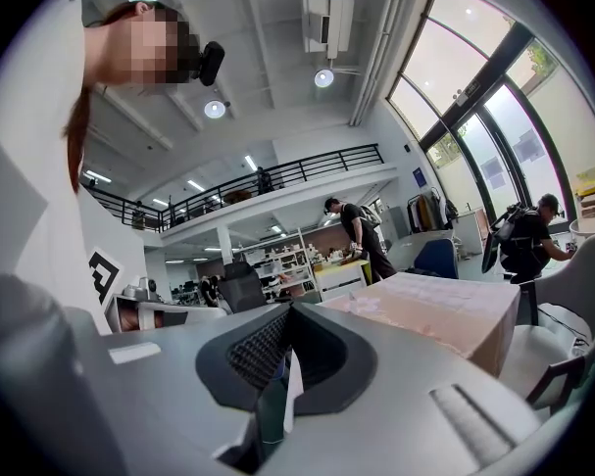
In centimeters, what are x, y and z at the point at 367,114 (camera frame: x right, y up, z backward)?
(239.8, 416.9, -381.3)

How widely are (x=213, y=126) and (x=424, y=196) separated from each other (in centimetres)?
706.0

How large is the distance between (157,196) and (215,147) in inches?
175.55

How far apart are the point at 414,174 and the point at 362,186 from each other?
1.488 meters

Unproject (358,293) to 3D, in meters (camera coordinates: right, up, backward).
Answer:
(0.351, -0.322, -0.798)

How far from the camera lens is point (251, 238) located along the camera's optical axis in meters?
6.457

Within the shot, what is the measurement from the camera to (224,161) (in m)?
5.230

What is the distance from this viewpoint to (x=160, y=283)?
14.738ft

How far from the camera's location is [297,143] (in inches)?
171.95

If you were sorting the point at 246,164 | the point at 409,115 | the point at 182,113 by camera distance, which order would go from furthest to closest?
the point at 246,164 → the point at 182,113 → the point at 409,115

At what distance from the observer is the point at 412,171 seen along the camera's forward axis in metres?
3.176

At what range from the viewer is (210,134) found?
4.206 meters

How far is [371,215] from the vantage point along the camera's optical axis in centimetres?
211.5

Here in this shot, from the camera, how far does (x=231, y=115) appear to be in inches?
159.52

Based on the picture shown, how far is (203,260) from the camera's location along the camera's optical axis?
23.344ft

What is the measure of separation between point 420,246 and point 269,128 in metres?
5.498

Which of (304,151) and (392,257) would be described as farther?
(304,151)

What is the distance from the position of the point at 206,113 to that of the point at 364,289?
4.668 meters

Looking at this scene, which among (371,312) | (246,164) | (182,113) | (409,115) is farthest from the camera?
(246,164)

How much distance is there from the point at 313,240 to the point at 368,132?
5601 millimetres

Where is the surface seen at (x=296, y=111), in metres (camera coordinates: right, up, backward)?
(-0.008, 4.507, -4.233)

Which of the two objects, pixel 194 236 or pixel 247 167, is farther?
pixel 247 167

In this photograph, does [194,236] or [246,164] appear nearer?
[194,236]
